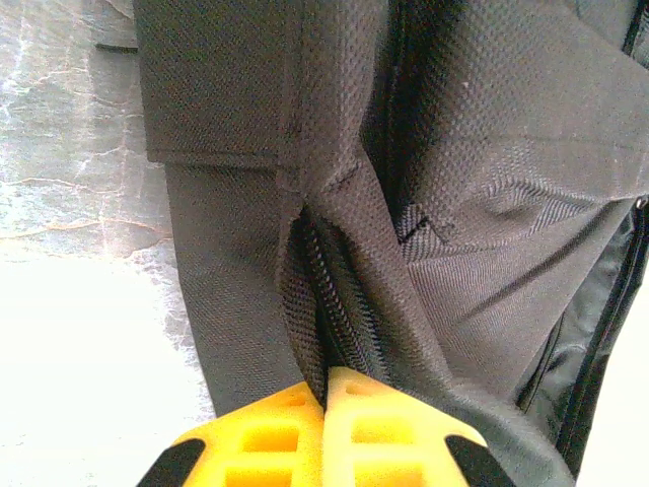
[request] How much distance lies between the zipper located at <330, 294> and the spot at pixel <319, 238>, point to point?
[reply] about 0.013 meters
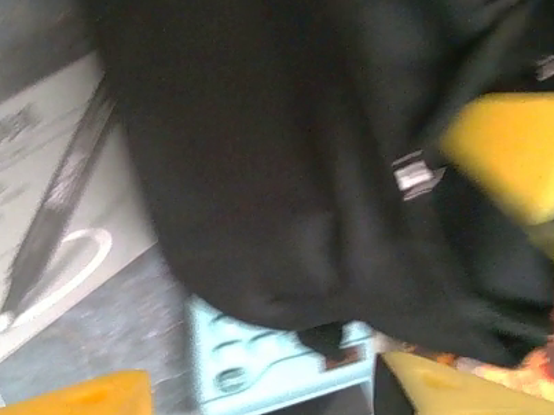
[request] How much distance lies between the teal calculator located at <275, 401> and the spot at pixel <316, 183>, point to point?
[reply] about 0.173 meters
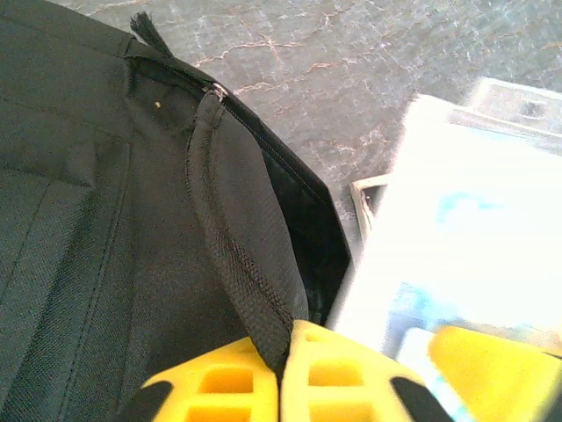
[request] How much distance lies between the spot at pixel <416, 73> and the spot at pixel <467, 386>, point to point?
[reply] about 0.336 meters
